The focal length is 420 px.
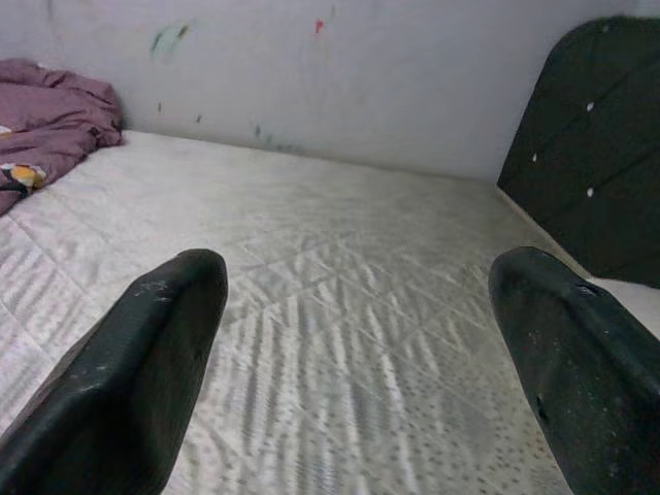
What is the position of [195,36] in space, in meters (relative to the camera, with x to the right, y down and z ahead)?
(-0.381, -0.586, 1.167)

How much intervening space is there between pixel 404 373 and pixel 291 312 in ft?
0.661

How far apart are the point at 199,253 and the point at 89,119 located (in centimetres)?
120.9

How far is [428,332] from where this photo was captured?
2.322 feet

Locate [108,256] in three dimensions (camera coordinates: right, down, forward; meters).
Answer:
(-0.387, 0.016, 0.727)

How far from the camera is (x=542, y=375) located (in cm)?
8.0

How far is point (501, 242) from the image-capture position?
3.447 feet

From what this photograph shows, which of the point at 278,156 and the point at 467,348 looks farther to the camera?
the point at 278,156

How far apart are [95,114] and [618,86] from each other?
129.8cm

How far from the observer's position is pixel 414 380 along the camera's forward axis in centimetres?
60.9

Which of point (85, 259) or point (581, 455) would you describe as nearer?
point (581, 455)

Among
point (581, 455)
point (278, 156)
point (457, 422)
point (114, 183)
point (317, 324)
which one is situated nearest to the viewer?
point (581, 455)

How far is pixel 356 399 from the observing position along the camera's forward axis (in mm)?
560

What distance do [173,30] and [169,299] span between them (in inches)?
51.45

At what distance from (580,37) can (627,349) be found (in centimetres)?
137.7

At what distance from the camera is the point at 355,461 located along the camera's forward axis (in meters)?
0.484

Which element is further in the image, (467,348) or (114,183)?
(114,183)

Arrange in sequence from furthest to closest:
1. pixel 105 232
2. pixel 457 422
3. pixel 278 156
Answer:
pixel 278 156 → pixel 105 232 → pixel 457 422

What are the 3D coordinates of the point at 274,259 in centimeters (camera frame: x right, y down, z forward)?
(-11.0, 2.4, 80.7)

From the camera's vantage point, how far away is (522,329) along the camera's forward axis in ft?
0.292

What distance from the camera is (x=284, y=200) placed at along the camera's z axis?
1.030 m

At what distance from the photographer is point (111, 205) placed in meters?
0.871

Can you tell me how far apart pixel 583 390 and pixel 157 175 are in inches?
42.57
